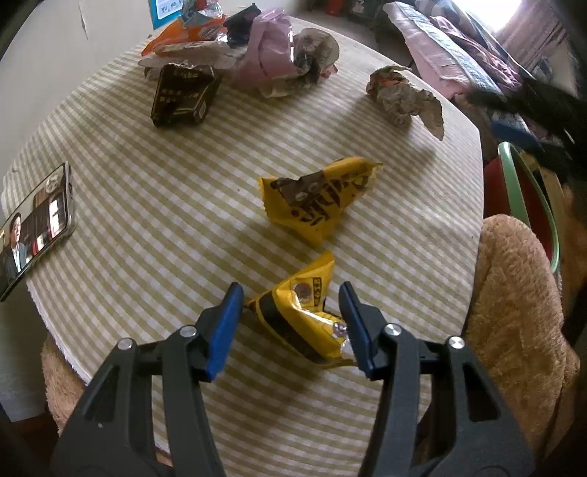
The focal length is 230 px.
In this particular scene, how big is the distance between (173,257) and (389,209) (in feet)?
0.516

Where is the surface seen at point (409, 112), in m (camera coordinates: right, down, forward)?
(0.117, -0.119, 0.182)

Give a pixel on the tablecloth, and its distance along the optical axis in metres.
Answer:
(146, 190), 0.135 metres

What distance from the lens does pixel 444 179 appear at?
19.3cm

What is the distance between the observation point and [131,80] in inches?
6.66

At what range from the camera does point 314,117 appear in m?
0.183

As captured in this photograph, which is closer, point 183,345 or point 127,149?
point 183,345

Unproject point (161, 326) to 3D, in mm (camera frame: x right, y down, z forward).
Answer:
(-78, 57, 110)

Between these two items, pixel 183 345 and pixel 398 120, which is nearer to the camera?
pixel 183 345

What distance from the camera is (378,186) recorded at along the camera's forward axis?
17.0 centimetres

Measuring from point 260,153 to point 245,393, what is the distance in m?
0.162

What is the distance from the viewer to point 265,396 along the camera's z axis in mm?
106

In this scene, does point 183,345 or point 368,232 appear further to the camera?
point 368,232

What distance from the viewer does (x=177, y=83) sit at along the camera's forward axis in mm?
134

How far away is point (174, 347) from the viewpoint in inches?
2.46

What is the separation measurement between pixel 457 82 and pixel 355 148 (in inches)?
16.56

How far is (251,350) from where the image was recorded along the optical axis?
115 millimetres

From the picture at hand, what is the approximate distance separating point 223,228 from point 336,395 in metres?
0.129
